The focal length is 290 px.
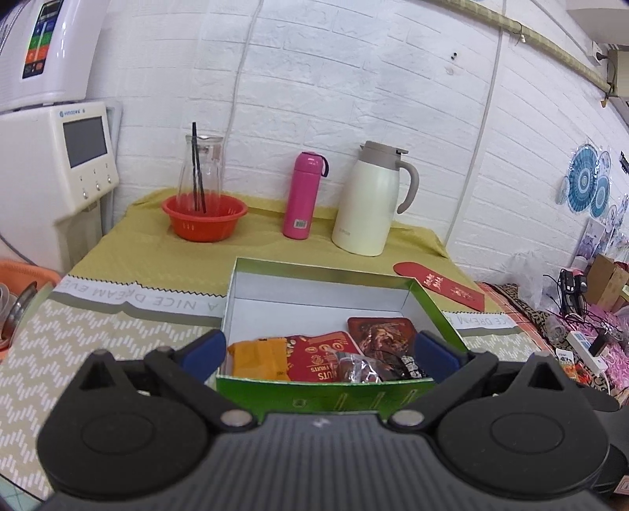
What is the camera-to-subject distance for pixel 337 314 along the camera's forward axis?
0.439 meters

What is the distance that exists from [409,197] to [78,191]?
0.693 meters

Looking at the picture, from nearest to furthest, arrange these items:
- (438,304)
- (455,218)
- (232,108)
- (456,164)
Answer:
(438,304) < (232,108) < (456,164) < (455,218)

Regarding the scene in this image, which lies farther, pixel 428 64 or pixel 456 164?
pixel 456 164

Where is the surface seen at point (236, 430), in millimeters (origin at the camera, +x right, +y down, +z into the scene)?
(-19, 37, 54)

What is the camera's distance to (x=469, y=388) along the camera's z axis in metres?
0.070

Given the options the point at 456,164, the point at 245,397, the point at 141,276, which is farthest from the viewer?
the point at 456,164

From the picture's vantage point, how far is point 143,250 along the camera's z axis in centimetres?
46.9

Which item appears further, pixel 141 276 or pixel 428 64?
pixel 428 64

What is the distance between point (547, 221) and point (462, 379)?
1207 millimetres

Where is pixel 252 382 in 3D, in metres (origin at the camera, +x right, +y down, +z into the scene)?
(-0.057, 0.096, 0.215)

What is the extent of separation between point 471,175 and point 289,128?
0.537 metres

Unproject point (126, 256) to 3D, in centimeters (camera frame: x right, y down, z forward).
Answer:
(-35.0, -0.9, 43.5)

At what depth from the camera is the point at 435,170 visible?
0.745 meters

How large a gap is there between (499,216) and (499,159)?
0.653ft

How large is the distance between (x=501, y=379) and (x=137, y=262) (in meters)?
0.520

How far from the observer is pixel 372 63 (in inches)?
23.08

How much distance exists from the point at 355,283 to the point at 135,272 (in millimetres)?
356

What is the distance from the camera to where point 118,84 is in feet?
1.573

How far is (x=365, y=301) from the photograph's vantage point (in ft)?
1.494

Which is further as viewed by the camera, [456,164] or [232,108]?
[456,164]

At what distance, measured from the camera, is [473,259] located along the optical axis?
35.99 inches

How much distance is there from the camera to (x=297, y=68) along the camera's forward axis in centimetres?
56.8
